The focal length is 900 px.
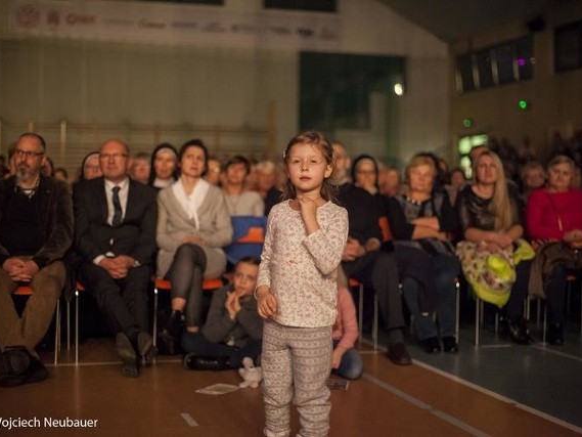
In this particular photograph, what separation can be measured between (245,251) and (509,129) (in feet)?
34.1

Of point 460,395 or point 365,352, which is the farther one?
point 365,352

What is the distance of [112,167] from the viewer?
594 cm

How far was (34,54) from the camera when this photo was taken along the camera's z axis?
47.3 ft

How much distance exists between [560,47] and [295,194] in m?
12.2

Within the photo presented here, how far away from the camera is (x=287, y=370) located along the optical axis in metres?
3.36

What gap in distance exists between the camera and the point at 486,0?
1509 cm

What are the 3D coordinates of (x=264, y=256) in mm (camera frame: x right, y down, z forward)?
(-102, 145, 3438)

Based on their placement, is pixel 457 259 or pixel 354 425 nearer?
pixel 354 425

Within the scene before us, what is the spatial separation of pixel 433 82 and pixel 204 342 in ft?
40.2

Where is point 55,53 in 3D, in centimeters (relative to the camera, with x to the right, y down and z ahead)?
(-379, -265, 1450)

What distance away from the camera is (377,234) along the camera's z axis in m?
6.43

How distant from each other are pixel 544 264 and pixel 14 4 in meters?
10.4

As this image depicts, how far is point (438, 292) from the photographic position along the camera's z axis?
243 inches

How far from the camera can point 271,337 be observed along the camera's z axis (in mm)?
3358

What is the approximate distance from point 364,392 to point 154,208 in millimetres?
2064

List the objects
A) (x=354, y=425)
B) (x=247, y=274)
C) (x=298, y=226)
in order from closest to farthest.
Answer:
(x=298, y=226) → (x=354, y=425) → (x=247, y=274)

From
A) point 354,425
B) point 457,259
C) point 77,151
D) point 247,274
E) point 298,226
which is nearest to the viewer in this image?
point 298,226

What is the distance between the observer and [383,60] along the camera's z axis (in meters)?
16.2

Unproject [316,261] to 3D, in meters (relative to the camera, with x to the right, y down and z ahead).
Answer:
(0.09, 0.16, 3.25)

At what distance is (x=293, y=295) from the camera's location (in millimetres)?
3311

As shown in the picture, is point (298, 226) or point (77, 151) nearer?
point (298, 226)

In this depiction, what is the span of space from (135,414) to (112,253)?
1.88 meters
